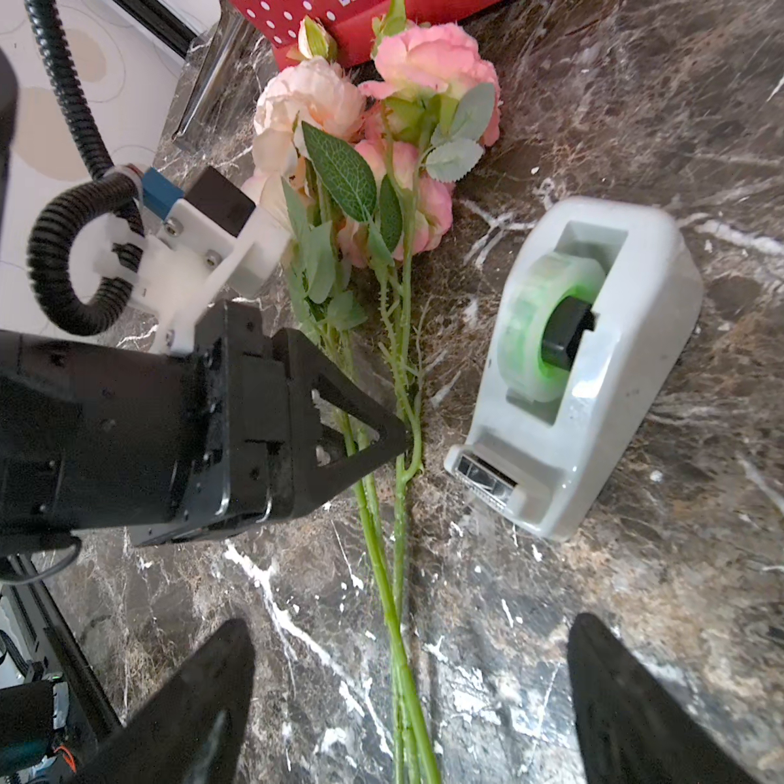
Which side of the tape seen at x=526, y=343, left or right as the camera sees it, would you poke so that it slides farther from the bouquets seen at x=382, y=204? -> left
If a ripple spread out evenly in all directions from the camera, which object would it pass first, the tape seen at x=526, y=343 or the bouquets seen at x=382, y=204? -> the tape
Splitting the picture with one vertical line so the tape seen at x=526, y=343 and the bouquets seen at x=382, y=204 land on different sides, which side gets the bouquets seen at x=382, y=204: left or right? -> left
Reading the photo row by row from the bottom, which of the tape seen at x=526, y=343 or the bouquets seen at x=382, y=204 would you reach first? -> the tape
